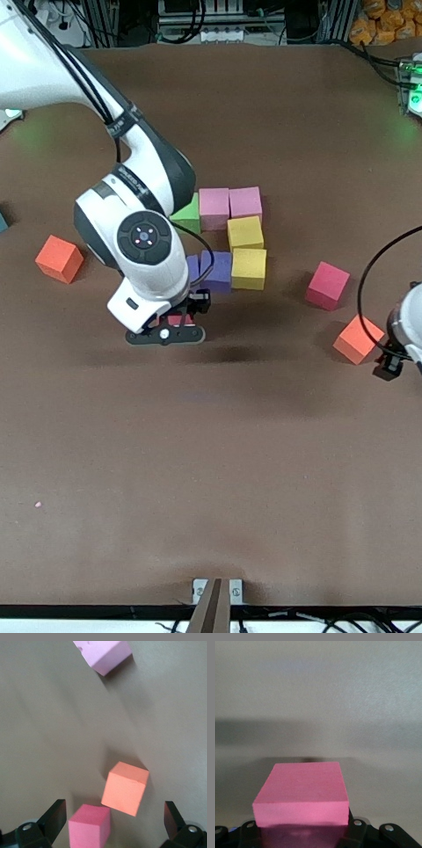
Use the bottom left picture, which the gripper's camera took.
- I need the width of the orange block @ column 125, row 787. Reply in plain English.
- Approximately 6 cm.
